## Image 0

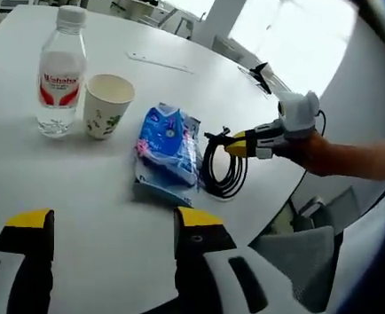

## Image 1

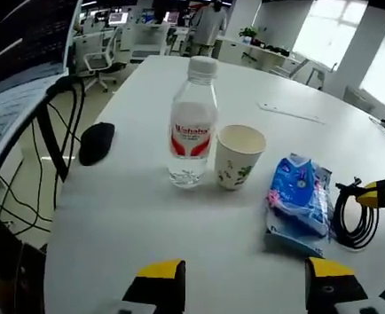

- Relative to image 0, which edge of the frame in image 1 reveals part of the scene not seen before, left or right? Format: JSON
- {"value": "left"}
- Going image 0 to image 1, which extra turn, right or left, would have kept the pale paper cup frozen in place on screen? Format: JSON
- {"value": "right"}
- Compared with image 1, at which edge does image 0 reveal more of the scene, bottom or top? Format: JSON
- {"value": "bottom"}
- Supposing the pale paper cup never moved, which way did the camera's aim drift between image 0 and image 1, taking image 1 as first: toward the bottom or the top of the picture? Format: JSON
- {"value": "the bottom"}
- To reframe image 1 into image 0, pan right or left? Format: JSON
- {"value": "right"}
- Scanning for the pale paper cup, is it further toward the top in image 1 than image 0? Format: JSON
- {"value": "no"}
